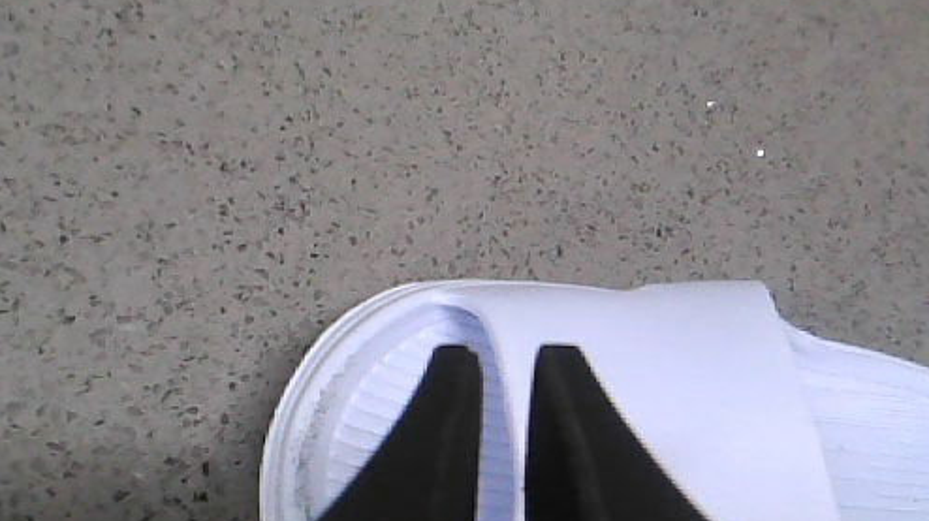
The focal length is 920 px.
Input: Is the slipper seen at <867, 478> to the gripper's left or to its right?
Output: right
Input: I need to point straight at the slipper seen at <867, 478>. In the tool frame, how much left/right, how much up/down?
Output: 9.8 cm right, 9.9 cm down
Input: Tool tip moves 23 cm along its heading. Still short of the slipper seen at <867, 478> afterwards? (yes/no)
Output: no
